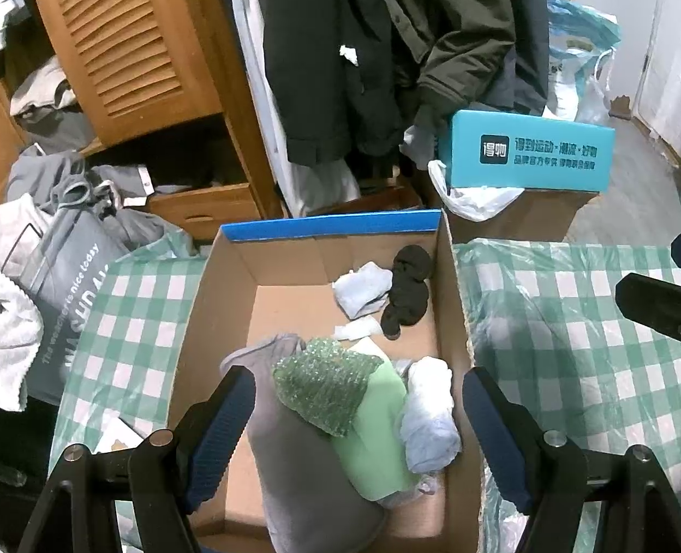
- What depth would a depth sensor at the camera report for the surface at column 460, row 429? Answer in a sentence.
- It's about 22.3 cm away.
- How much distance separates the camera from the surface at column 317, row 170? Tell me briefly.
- 76.4 cm or so.
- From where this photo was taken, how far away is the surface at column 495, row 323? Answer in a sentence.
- The depth is 32.4 cm.
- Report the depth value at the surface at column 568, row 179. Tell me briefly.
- Depth: 49.7 cm.
